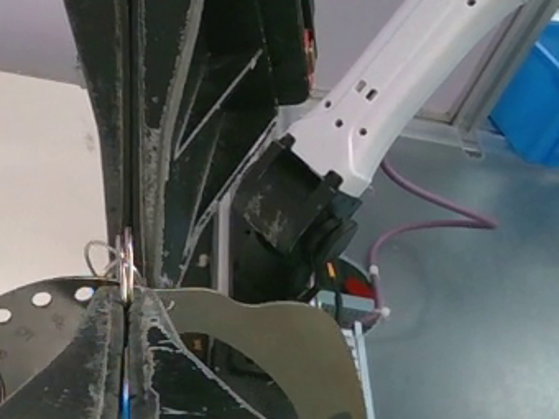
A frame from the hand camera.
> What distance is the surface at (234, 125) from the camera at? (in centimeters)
21 centimetres
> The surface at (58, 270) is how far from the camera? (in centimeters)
60 centimetres
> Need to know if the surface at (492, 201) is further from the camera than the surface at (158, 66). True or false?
true
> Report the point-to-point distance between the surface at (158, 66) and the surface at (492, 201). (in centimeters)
71 centimetres
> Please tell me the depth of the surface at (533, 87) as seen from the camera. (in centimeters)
86 centimetres
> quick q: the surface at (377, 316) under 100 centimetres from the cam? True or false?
true
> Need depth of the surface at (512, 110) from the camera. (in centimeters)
89 centimetres
